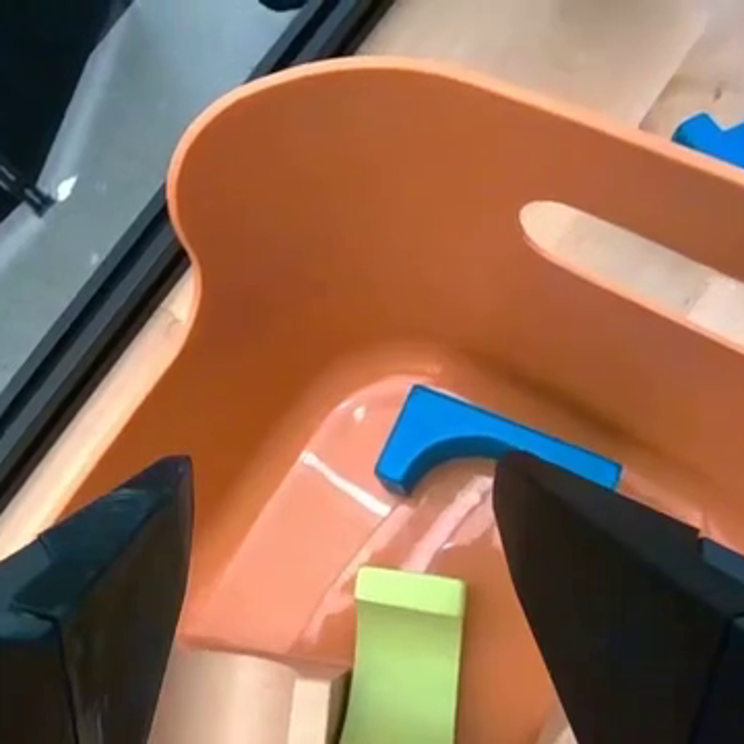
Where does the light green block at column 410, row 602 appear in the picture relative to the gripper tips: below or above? In the picture, the light green block at column 410, row 602 is below the gripper tips.
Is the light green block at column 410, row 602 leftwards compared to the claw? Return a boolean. false
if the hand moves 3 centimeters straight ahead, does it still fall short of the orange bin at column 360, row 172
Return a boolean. true
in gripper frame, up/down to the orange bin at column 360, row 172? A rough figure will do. 5 centimeters up in the tool frame.
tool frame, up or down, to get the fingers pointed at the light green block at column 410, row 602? Go down.
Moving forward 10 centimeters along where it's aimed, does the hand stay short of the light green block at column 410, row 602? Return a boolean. false
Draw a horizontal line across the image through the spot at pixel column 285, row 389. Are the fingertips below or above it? In the image, the fingertips are below the spot at pixel column 285, row 389.
